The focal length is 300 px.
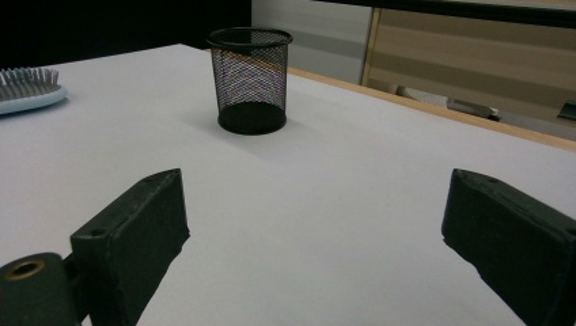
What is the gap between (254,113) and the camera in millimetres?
318

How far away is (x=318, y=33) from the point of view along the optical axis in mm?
1534

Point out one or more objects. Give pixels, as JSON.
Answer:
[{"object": "mesh cup", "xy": [250, 80]}]

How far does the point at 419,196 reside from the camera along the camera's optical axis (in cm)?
25.1

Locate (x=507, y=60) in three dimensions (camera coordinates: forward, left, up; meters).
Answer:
(1.142, -0.858, 0.398)

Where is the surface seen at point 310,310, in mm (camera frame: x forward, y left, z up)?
(163, -13, -82)

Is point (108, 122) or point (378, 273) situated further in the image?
point (108, 122)

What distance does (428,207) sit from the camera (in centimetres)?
23.9

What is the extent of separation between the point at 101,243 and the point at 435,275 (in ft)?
0.624

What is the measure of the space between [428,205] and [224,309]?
17.6 centimetres

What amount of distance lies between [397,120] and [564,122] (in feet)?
3.864

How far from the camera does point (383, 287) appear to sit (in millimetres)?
176

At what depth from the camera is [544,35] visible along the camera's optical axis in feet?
3.428

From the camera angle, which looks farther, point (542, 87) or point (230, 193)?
point (542, 87)

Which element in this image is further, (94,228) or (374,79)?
(374,79)

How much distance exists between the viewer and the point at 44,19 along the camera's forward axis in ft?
3.678

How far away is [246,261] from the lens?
0.189 metres

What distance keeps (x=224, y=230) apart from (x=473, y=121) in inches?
16.00
